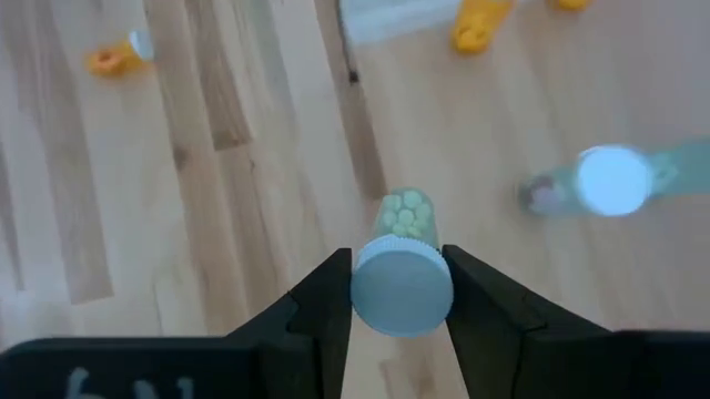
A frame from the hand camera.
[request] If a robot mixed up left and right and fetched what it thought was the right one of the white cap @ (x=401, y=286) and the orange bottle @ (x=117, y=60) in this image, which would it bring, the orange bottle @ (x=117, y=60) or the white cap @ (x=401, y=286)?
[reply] the orange bottle
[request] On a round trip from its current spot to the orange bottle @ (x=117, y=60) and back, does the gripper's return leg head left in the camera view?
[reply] no
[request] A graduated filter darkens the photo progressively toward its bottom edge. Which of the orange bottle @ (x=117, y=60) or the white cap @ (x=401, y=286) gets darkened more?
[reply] the white cap
